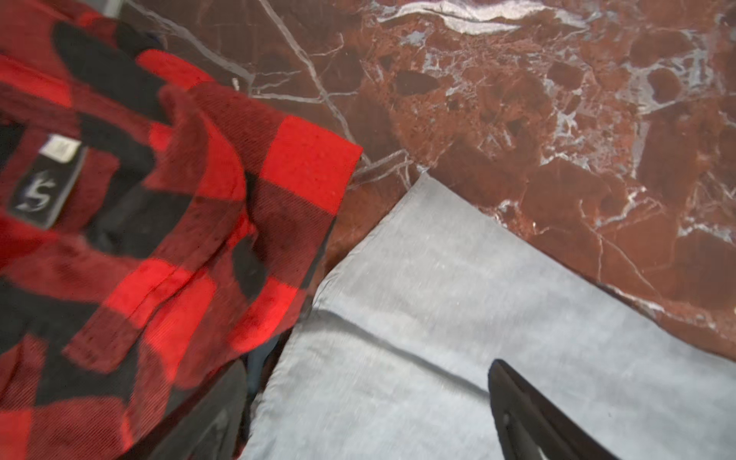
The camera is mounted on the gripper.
In the image, the sideways direction away from the plaid shirt at (167,272) for the gripper is right.
Given the location of the sticker at (59,147), the move that brings the plaid shirt at (167,272) there in camera terms is 1.6 inches left, 2.0 inches up and 0.3 inches back.
